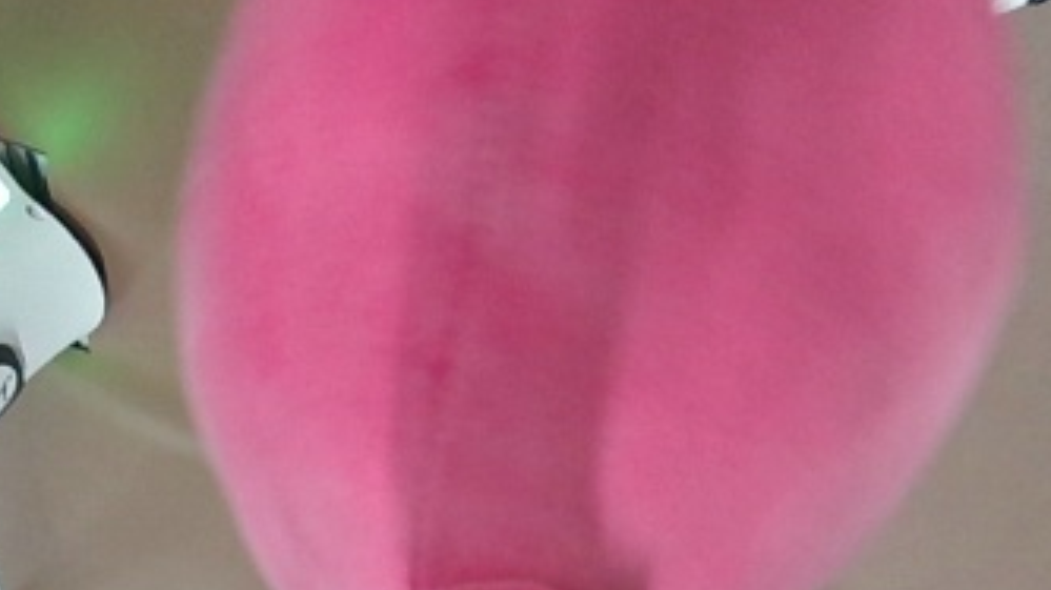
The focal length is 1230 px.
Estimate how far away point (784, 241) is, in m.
0.168
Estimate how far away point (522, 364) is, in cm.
15.9
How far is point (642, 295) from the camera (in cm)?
16.2
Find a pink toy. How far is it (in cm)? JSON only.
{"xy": [604, 228], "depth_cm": 16.1}
